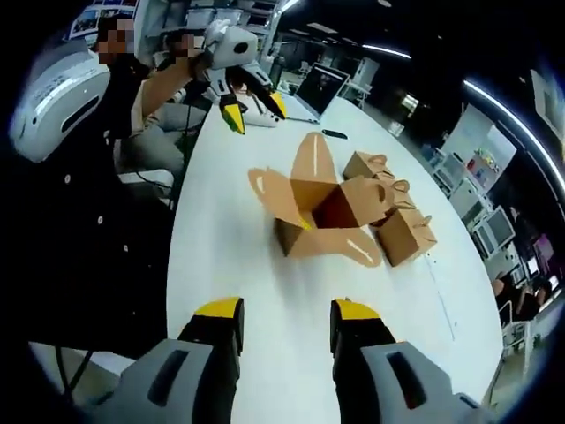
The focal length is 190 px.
the surface at (235, 117) z distance from camera (centimeters) ... 23.0
depth to the surface at (331, 145) (centimeters) ... 62.5
estimated depth of the surface at (264, 56) (centimeters) ... 155.3
3D distance between the surface at (235, 117) and the surface at (209, 299) (centimeters) ... 25.5
dist the surface at (264, 56) to the surface at (383, 274) (centimeters) ... 230.6
3D distance between the surface at (214, 263) and the surface at (389, 101) (centimeters) ... 589.4
the surface at (214, 263) observed depth (centimeters) ... 25.4
